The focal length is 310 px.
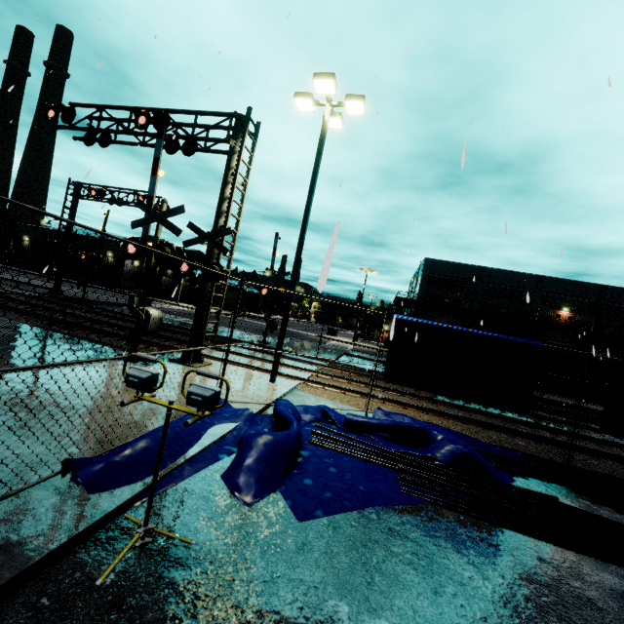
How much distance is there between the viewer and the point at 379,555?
3791 mm

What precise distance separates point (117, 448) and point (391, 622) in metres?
3.73

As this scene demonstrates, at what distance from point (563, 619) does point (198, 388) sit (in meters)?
4.65

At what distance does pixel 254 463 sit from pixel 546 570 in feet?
13.7

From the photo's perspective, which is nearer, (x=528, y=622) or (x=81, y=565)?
(x=81, y=565)

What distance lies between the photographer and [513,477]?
23.2ft

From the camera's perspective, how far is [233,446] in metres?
5.72

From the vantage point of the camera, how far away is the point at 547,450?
9.28 m

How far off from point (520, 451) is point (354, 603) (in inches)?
298

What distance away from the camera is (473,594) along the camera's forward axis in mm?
3488

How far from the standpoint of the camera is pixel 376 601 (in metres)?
3.15

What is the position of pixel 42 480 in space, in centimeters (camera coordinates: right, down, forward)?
(-313, 195, 362)

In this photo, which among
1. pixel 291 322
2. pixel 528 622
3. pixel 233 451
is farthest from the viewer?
pixel 291 322

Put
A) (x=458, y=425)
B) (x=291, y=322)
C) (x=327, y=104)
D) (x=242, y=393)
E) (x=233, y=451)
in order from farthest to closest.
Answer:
(x=291, y=322) → (x=327, y=104) → (x=458, y=425) → (x=242, y=393) → (x=233, y=451)

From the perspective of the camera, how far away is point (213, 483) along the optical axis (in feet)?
14.9

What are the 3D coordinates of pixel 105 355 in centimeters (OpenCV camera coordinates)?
(-711, 150, 1076)

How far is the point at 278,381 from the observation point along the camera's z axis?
1095cm

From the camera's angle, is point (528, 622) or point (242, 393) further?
point (242, 393)

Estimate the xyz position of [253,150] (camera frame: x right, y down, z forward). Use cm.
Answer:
(-210, -585, 1130)

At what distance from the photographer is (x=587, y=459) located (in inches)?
360

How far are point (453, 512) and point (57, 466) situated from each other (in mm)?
5826

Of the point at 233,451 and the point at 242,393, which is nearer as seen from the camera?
the point at 233,451

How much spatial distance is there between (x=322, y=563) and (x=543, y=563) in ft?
10.6
